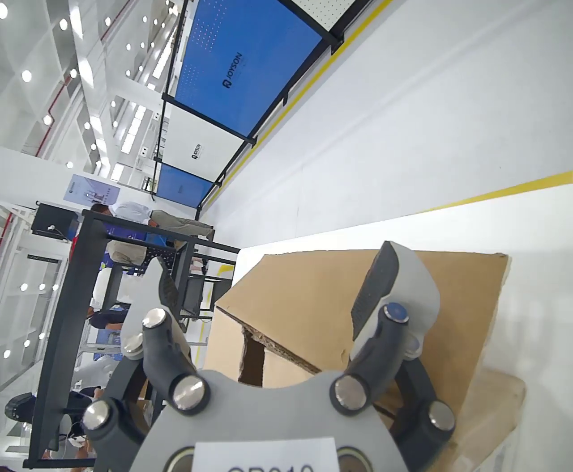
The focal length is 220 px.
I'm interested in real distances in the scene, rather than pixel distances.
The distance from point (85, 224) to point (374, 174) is 1234 mm.
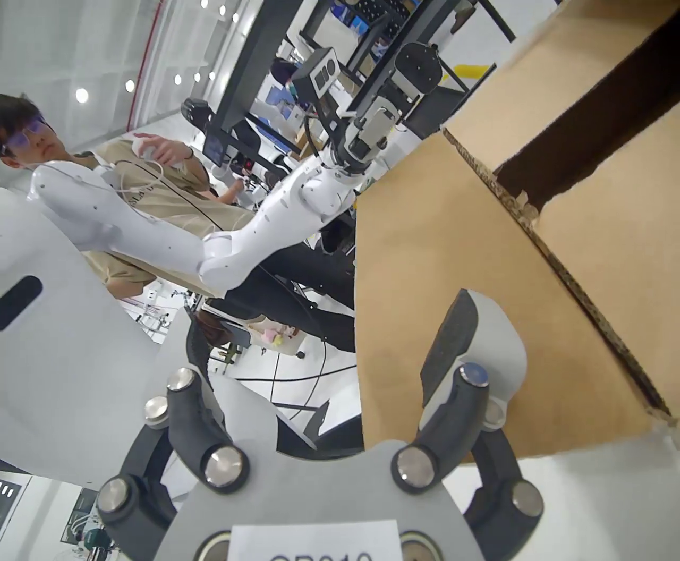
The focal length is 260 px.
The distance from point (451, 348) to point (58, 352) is 392 mm.
